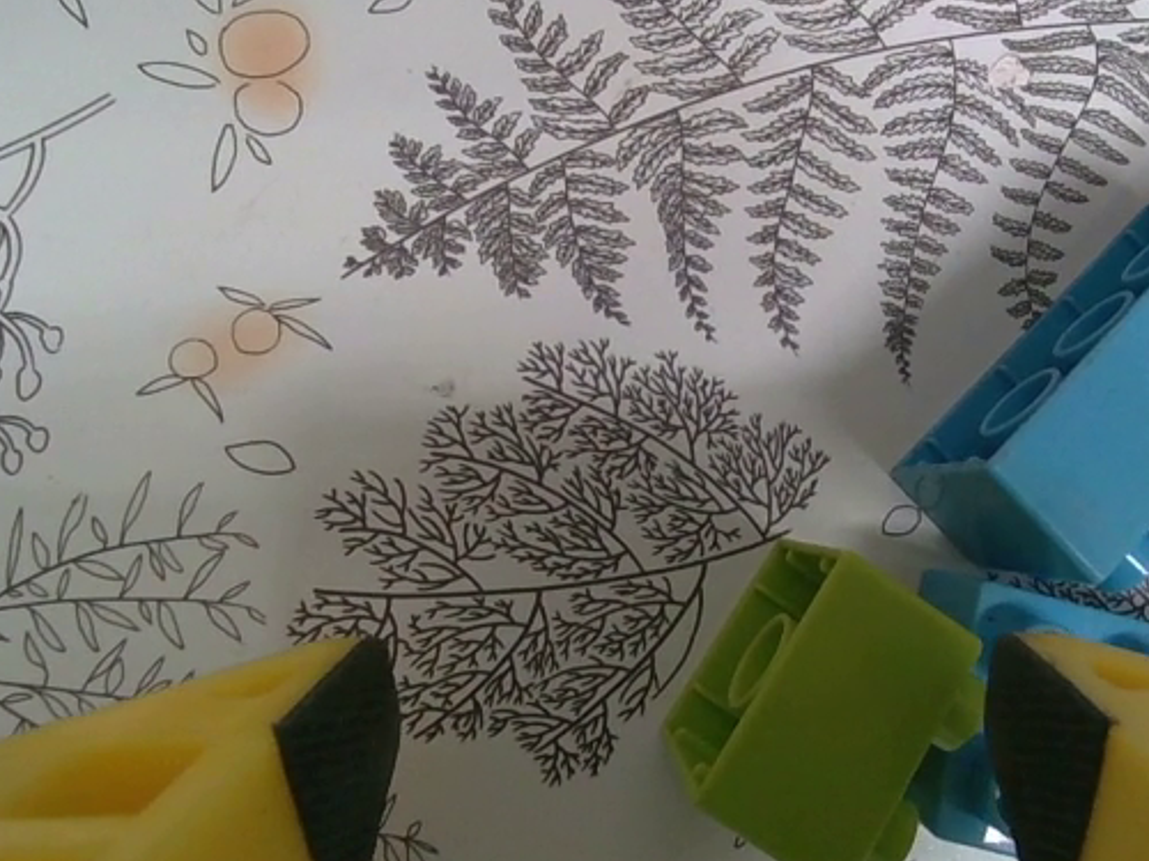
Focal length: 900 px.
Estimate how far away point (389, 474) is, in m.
0.124
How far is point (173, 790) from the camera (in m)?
0.062
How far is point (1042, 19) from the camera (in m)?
0.149
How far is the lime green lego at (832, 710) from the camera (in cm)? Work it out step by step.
Actual size ≈ 3.1 cm
Edges: (751, 842), (907, 590)
Size in the image = √((907 - 751)² + (842 - 590)²) = 296 px
Depth = focal length · actual size / size in the image = 900 · 3.1 / 296 = 9.4 cm
